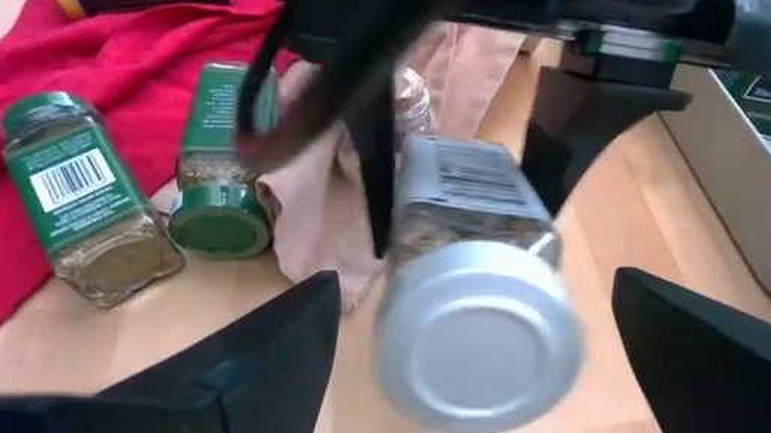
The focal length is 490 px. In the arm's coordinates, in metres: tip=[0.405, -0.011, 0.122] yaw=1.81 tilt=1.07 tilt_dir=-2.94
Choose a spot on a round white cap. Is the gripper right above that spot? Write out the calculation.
Round white cap: at (479, 342)
Going straight down, the gripper lands at: (478, 291)
Offset right in the image ≈ -0.001 m
Offset up in the image ≈ -0.013 m
Image right, in the arm's axes = (cos(yaw), sin(yaw)) = (cos(1.81), sin(1.81)) = (-0.237, 0.972)
Image up, in the arm's axes = (-sin(yaw), cos(yaw)) = (-0.972, -0.237)
Move = offset right × image right + offset up × image up = -0.001 × (-0.237, 0.972) + (-0.013) × (-0.972, -0.237) = (0.013, 0.002) m
Target = tip + move = (0.405, -0.011) + (0.013, 0.002) = (0.418, -0.009) m
Length of the move = √(0.013² + 0.002²) = 0.013 m
Lined up (within 0.02 m)? 0.013 < 0.02, so yes
